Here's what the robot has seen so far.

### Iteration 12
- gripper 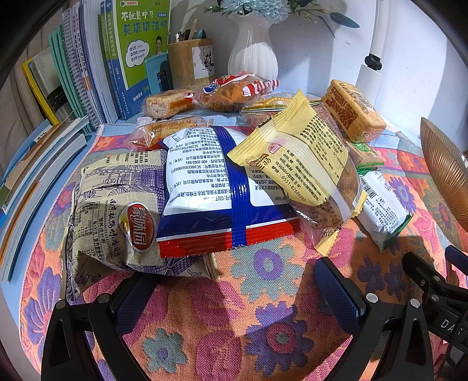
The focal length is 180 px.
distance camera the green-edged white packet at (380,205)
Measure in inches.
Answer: approximately 4.2 in
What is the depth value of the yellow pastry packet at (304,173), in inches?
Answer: approximately 3.2 in
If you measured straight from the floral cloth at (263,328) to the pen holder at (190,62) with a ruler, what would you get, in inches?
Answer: approximately 15.0 in

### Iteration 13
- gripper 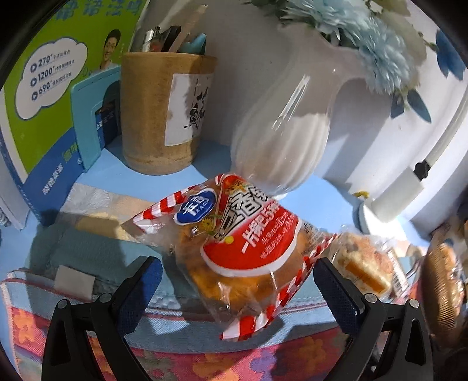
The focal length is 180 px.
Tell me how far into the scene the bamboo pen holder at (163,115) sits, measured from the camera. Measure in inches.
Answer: approximately 4.9 in
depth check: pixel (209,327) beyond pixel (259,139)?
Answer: no
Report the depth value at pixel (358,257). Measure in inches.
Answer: approximately 5.2 in
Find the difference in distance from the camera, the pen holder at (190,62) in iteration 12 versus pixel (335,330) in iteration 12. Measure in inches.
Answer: approximately 6.6 in
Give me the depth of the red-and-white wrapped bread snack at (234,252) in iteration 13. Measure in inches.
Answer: approximately 3.5 in
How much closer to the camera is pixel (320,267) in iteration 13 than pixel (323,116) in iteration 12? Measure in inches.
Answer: 1.3 in
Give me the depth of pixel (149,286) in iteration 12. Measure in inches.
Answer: approximately 3.4 in
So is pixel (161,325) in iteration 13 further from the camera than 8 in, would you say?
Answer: no
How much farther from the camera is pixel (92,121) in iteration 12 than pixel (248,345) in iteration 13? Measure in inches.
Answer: 5.6 in
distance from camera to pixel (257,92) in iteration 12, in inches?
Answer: approximately 6.8 in
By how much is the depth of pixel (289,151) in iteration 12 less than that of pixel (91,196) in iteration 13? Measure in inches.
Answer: 2.0 in
